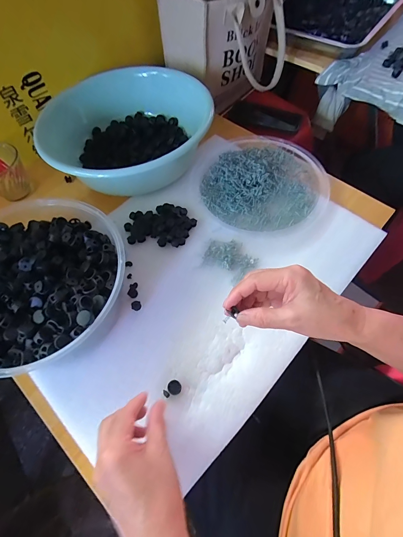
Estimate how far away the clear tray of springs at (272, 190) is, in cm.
53.3
